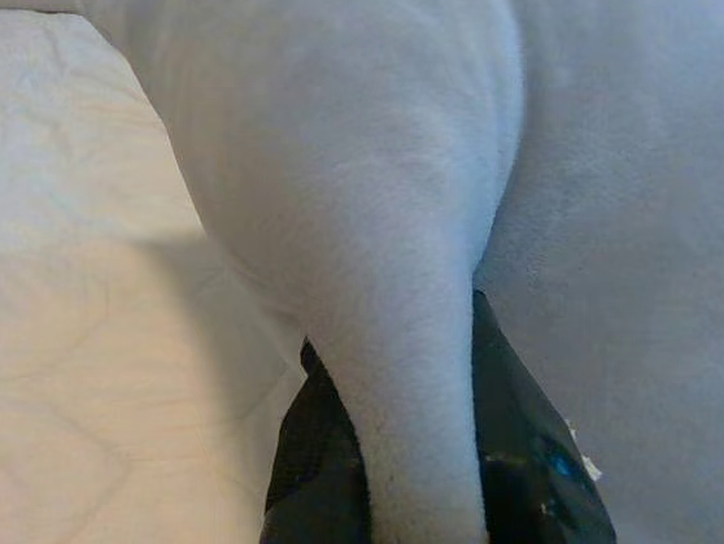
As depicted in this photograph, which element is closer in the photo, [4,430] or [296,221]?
[296,221]

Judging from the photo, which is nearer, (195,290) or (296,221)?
(296,221)

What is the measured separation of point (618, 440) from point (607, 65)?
0.230ft

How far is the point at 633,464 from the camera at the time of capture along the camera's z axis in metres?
0.090

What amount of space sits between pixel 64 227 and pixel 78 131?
0.564 ft

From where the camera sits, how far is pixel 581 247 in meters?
0.099

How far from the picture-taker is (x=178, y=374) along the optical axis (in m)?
0.312

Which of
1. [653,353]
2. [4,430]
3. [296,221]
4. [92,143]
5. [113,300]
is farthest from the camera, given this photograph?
[92,143]

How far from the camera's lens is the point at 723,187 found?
0.097 m

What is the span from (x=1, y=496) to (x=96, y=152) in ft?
1.140

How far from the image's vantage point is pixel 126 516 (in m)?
0.247

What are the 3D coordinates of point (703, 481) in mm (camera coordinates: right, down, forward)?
(55, 33, 84)

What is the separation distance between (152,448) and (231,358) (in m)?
0.070

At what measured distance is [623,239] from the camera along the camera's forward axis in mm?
98

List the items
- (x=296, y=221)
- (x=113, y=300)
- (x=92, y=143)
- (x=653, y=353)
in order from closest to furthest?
(x=296, y=221), (x=653, y=353), (x=113, y=300), (x=92, y=143)

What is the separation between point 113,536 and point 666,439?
0.794 ft

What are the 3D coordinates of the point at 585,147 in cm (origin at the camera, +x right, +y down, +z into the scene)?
(4.2, -2.3, 9.9)

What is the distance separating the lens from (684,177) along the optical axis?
9.9 centimetres

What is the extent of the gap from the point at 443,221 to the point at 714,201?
63 mm

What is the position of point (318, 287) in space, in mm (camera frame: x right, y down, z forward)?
(-5, 2, 65)

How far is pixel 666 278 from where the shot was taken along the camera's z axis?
0.316 feet

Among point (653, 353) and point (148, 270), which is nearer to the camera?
point (653, 353)

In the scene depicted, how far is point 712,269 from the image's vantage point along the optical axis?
95 mm
